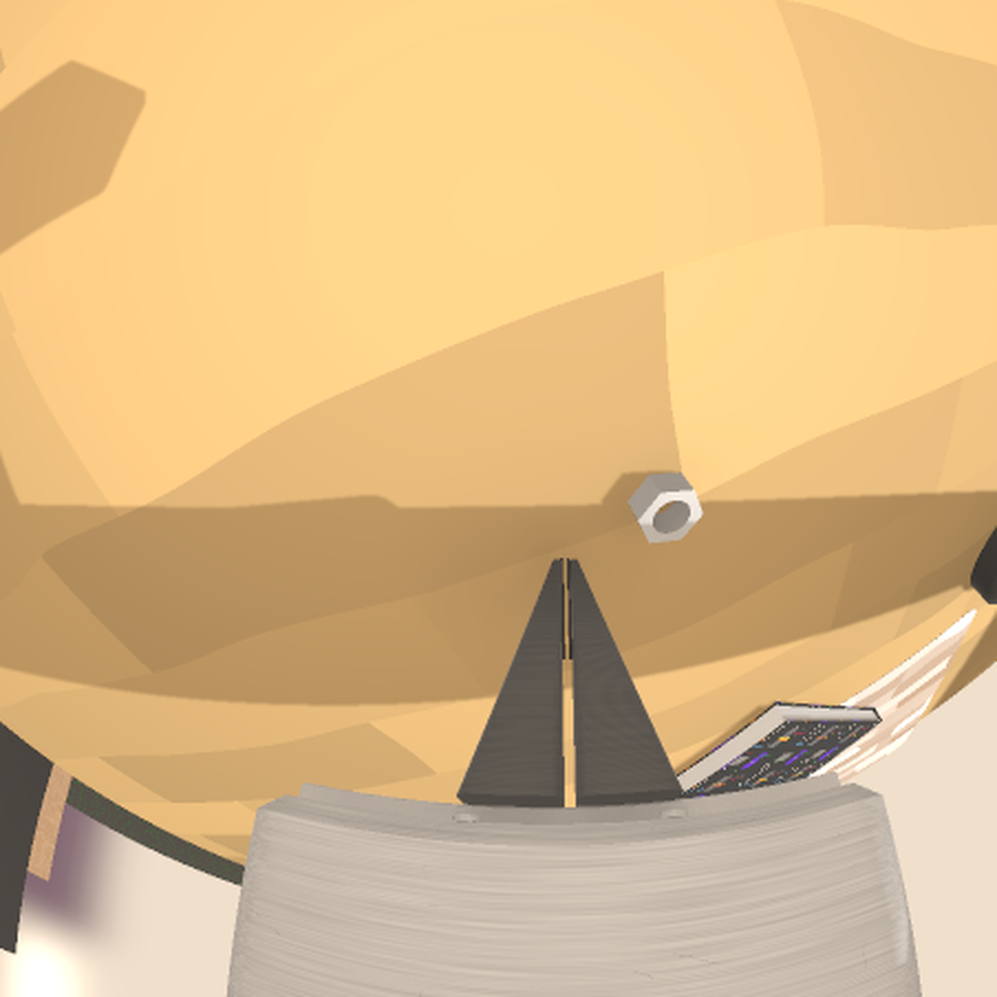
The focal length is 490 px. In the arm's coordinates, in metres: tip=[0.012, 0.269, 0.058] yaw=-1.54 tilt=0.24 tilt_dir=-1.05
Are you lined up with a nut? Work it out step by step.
Nut: at (673, 515)
Spot straight below the gripper: (562, 558)
Gap right in the image ≈ 0.030 m
Gap up in the image ≈ 0.012 m
Image right, in the arm's axes = (cos(yaw), sin(yaw)) = (cos(-1.54), sin(-1.54)) = (0.031, -1.000)
Image up, in the arm's axes = (-sin(yaw), cos(yaw)) = (1.000, 0.031)
Move = gap right × image right + gap up × image up = 0.030 × (0.031, -1.000) + 0.012 × (1.000, 0.031) = (0.013, -0.030) m
Target = tip + move = (0.012, 0.269) + (0.013, -0.030) = (0.025, 0.239) m
Distance to move = √(0.013² + (-0.030)²) = 0.033 m
Lined up (within 0.02 m)? 0.033 ≥ 0.02, so no
